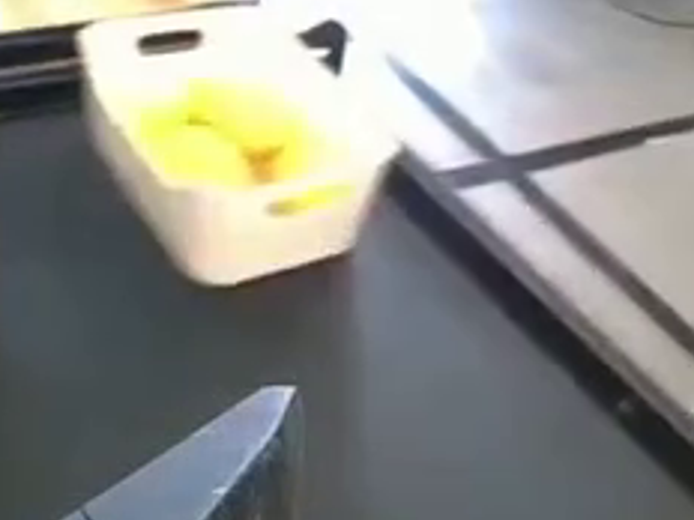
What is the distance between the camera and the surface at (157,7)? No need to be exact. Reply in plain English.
I'd say 0.84 meters.
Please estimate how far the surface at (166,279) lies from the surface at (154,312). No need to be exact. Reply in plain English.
Approximately 0.03 meters.
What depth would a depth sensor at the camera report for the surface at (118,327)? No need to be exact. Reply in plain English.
Estimated at 0.58 meters.
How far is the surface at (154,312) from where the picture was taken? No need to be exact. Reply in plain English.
Close to 0.60 meters.
